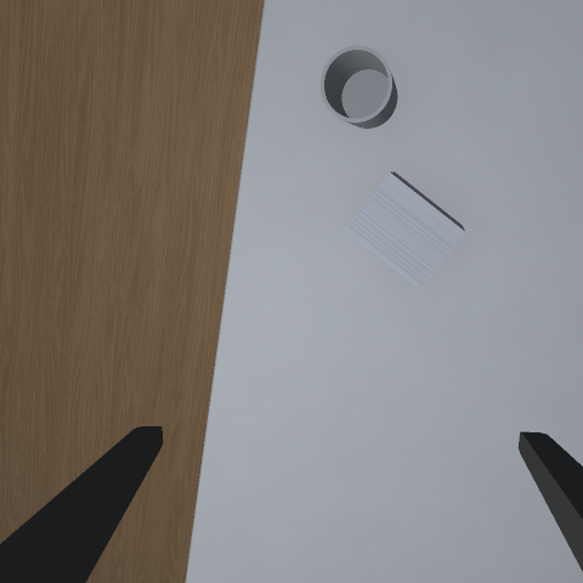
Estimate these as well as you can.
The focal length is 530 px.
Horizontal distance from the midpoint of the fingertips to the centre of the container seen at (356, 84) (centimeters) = 13
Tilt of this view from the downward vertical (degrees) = 20
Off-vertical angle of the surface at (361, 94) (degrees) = 90
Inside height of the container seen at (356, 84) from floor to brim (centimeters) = 7
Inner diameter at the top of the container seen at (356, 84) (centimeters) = 5
